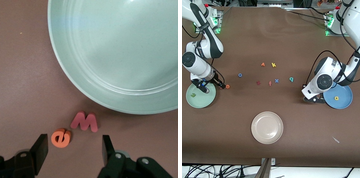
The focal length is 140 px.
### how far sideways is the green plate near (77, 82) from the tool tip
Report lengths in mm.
right: 2

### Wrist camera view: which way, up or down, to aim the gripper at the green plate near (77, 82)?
up

